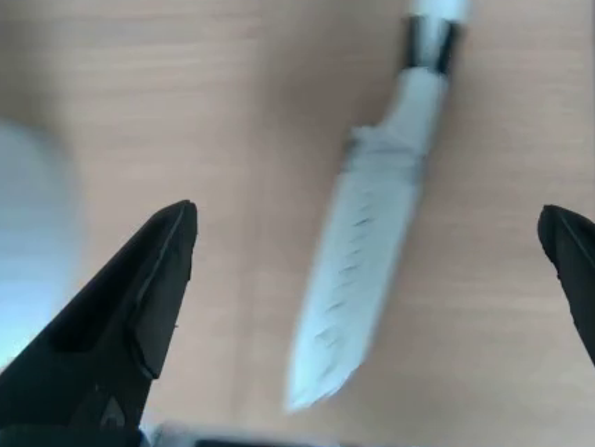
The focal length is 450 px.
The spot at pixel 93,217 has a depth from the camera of 28.8 centimeters.
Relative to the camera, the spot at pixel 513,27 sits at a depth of 23.4 centimeters.
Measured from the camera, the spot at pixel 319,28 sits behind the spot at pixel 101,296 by 17.6 centimeters.
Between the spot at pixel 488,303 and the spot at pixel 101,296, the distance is 18.4 centimeters.
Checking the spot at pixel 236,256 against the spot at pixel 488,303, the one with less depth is the spot at pixel 488,303.
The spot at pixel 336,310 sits 23.5 centimeters from the camera.
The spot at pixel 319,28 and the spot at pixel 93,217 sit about 17.8 centimeters from each other.
